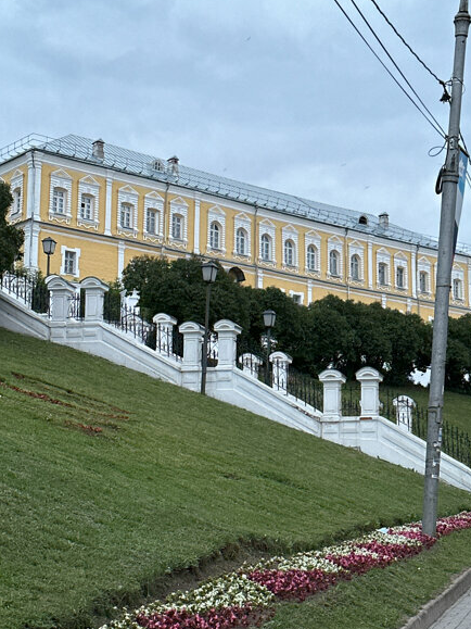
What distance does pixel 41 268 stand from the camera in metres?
56.3

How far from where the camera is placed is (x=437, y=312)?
46.2 feet

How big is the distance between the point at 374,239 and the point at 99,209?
86.3 ft

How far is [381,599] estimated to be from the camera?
8.80 metres

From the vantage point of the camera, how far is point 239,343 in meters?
35.1

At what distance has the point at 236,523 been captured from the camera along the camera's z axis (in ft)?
34.1

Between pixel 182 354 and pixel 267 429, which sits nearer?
pixel 267 429

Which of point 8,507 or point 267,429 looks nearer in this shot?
point 8,507

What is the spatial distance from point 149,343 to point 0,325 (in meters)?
4.39

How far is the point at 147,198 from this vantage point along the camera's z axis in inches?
2488

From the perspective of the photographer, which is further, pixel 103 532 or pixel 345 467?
pixel 345 467

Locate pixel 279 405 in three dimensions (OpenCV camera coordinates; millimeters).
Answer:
(1148, 2380, 24345)

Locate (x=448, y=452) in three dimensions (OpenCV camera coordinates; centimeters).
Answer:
(567, 366, 2463)

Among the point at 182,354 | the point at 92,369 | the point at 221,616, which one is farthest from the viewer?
the point at 182,354

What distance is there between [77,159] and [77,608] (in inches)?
2170

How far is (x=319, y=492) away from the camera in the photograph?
14.7m

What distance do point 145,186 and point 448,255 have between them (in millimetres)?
50680

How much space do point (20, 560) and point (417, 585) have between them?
472 cm

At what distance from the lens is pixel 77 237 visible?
5924 centimetres

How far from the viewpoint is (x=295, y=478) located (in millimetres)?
15054

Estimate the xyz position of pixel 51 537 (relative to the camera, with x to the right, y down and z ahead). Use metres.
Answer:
(-1.53, 1.85, 7.78)

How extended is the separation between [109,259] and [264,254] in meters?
13.9

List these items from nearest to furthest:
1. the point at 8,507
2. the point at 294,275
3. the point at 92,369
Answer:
the point at 8,507 < the point at 92,369 < the point at 294,275
